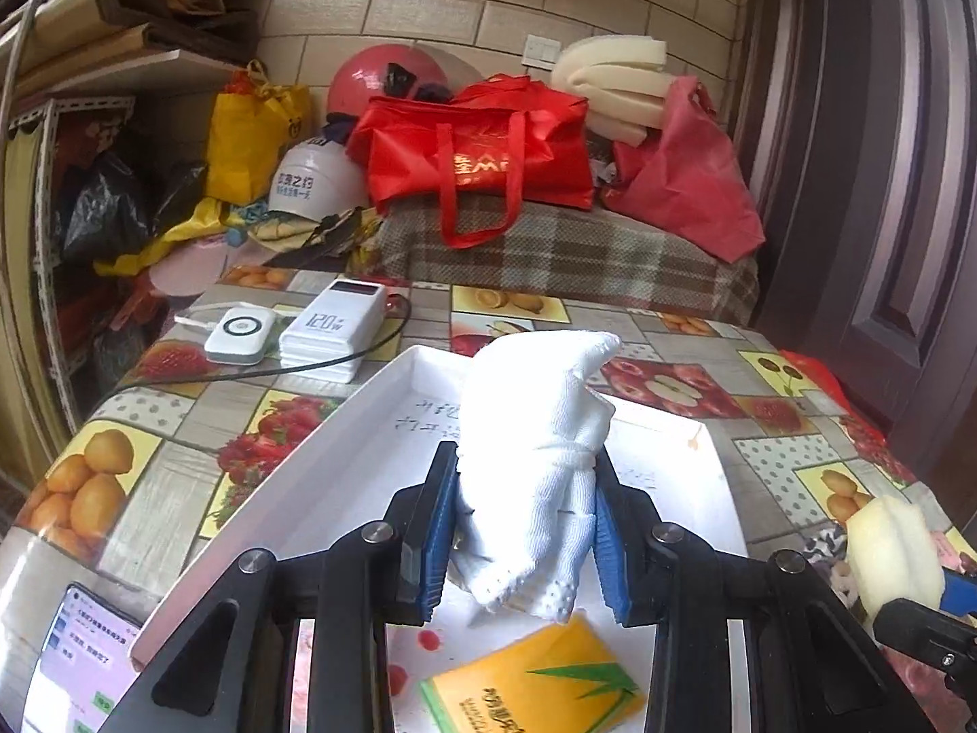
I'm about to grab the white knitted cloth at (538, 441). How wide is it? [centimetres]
3.3 cm.
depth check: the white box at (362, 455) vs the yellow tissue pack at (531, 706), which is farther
The white box.
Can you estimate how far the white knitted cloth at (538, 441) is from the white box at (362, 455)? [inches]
7.9 in.
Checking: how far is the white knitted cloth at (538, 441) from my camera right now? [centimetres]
9.5 cm.
